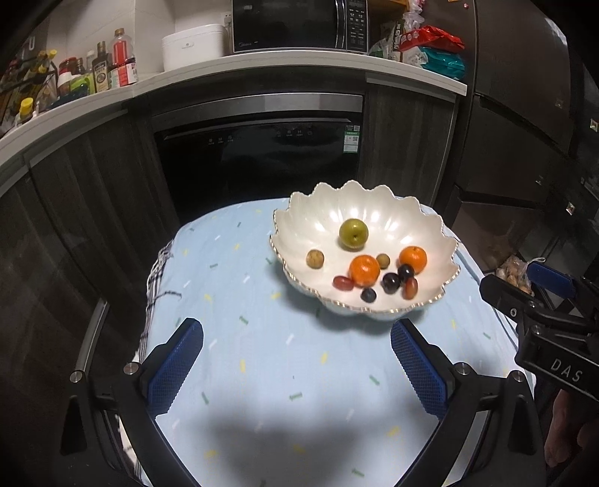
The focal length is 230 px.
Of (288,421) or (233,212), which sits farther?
(233,212)

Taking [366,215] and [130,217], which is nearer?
[366,215]

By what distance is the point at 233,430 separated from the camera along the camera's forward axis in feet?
0.604

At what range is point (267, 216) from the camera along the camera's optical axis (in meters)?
0.455

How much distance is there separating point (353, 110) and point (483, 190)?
528mm

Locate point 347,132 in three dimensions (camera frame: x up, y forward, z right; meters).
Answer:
(0.339, 0.562, 0.140)

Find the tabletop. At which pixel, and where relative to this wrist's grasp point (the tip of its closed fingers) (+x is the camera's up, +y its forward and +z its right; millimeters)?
(262, 356), offset (-85, 122, -40)

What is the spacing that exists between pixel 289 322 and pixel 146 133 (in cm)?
62.8

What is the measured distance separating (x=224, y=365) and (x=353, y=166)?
0.618 meters

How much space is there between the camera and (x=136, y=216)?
50.8 centimetres

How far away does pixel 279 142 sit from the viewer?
1.880ft

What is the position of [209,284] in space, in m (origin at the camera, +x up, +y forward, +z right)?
(-0.044, 0.330, -0.132)

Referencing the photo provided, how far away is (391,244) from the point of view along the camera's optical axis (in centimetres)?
38.2

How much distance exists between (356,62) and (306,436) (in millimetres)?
695

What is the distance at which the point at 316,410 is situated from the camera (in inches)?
8.03

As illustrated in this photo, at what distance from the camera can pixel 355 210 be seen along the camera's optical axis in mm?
419

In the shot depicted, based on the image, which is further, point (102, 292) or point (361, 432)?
point (102, 292)

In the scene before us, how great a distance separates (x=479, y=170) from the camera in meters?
0.530
